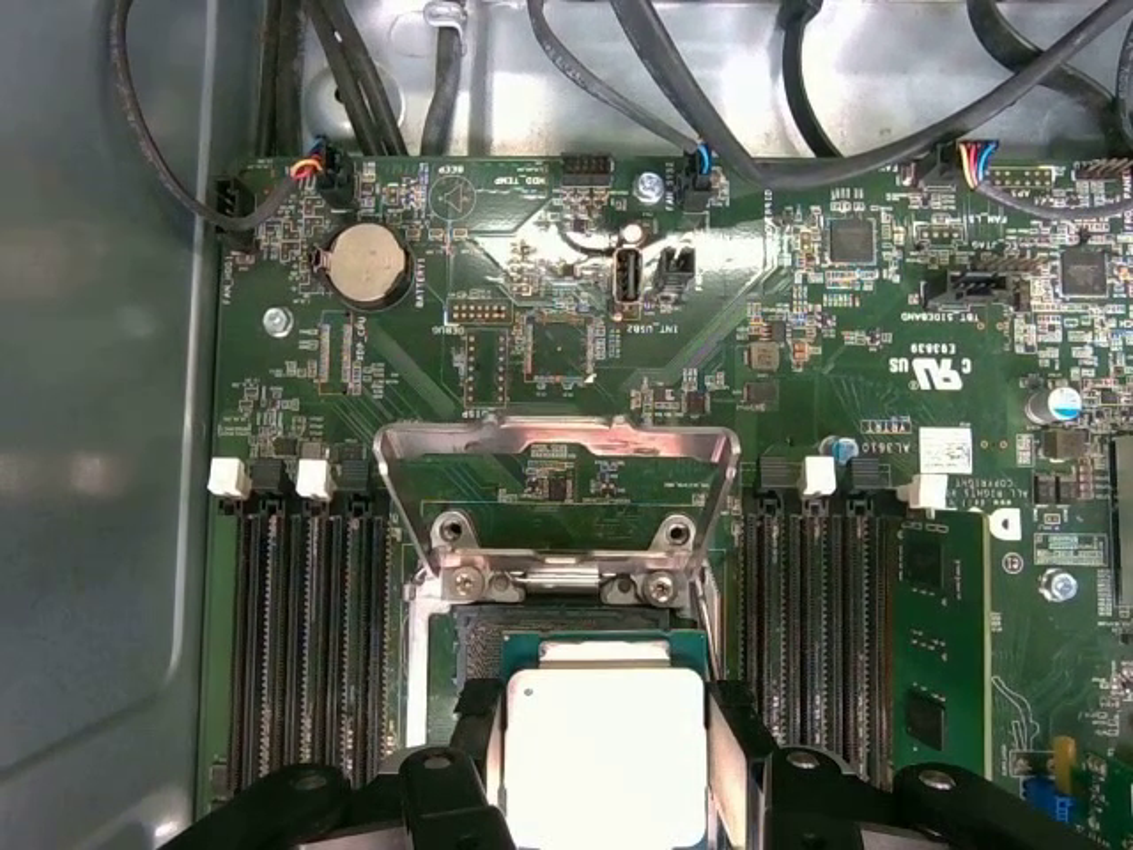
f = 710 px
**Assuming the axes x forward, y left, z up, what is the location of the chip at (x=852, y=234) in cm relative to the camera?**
(17.7, -7.3, 5.0)

